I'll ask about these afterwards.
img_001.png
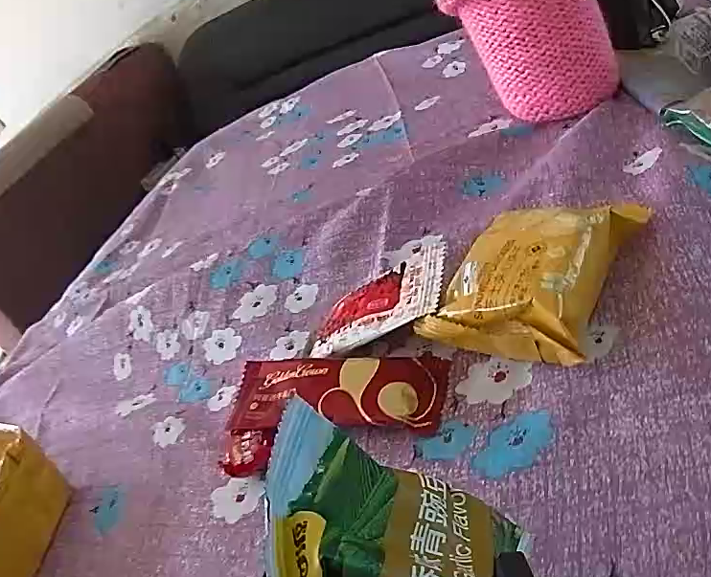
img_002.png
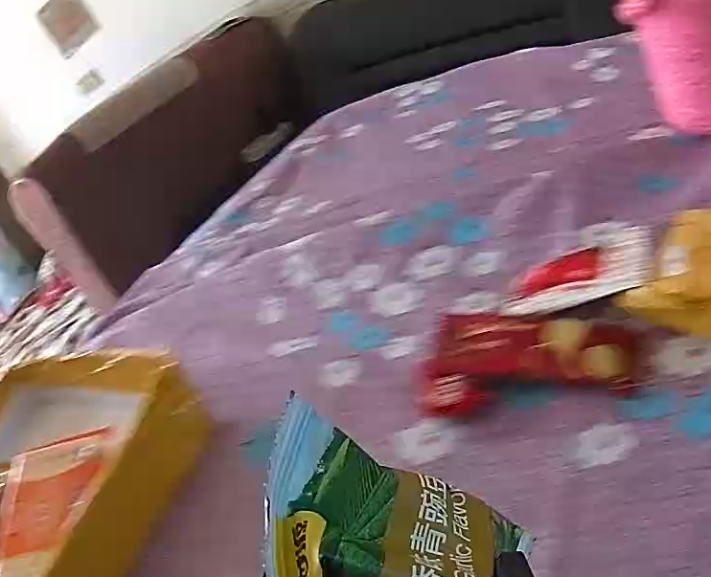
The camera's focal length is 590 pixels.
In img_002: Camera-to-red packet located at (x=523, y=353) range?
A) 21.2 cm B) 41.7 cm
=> A
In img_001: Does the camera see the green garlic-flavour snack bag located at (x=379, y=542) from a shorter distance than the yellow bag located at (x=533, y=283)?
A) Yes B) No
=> A
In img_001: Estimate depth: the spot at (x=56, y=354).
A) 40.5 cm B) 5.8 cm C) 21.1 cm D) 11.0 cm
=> A
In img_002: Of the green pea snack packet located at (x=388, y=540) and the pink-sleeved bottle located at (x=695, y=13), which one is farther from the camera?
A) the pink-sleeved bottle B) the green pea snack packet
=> A
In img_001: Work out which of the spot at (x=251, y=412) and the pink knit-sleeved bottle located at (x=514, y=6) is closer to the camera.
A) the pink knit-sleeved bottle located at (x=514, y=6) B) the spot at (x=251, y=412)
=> B
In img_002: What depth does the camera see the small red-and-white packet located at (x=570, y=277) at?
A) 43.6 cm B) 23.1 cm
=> B
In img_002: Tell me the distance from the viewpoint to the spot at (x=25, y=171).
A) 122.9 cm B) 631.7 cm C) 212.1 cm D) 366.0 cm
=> A
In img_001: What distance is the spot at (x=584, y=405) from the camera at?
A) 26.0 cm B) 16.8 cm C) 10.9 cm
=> B
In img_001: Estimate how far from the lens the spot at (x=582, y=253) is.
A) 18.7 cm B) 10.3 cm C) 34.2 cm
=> A
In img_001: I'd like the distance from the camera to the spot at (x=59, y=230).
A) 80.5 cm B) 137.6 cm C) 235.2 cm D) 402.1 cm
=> B
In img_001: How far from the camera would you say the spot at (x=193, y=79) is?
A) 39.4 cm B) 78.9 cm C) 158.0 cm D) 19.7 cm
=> C
